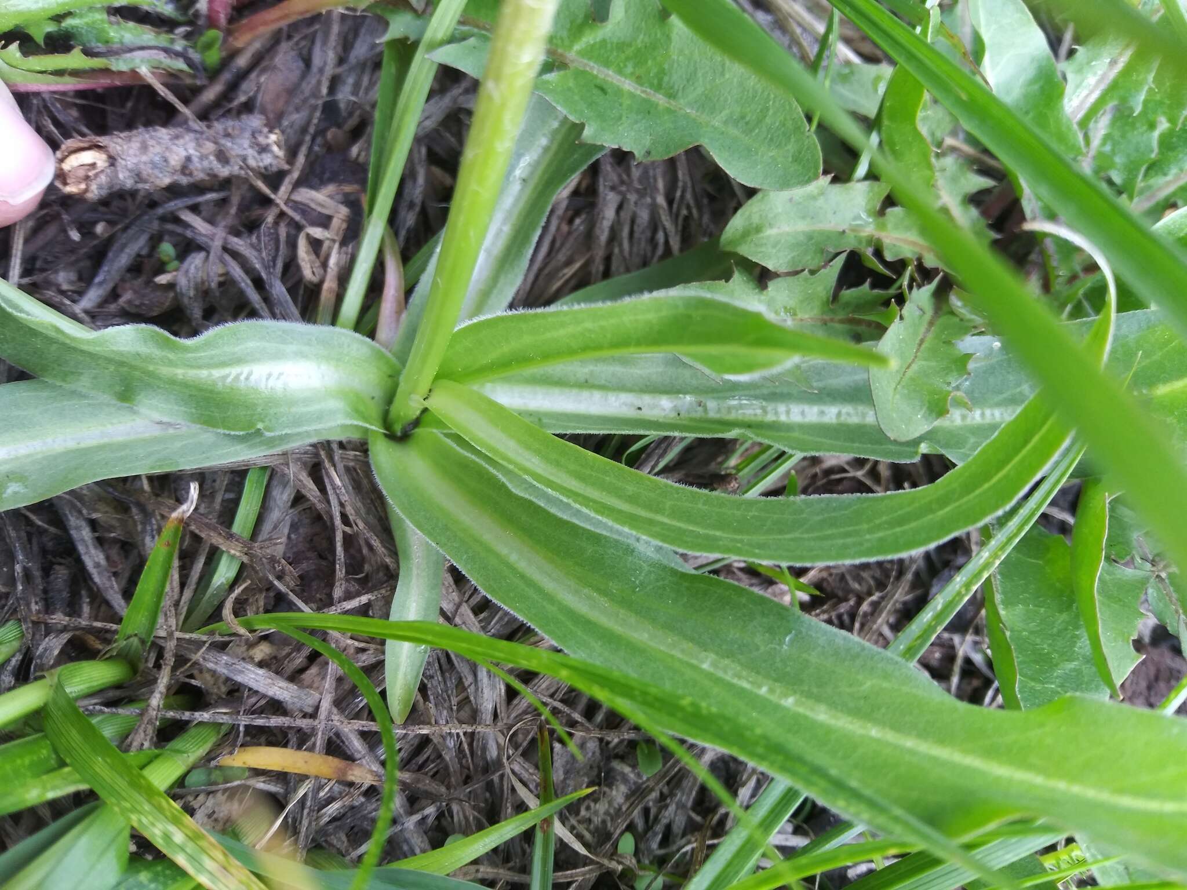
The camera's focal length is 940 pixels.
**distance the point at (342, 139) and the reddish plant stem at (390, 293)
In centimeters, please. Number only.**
2.8

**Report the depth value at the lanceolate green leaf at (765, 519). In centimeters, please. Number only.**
10.6

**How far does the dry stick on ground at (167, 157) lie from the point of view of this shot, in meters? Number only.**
0.132

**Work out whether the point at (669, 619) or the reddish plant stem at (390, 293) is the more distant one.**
reddish plant stem at (390, 293)

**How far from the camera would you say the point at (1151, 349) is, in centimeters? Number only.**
13.1

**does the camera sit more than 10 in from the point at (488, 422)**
no

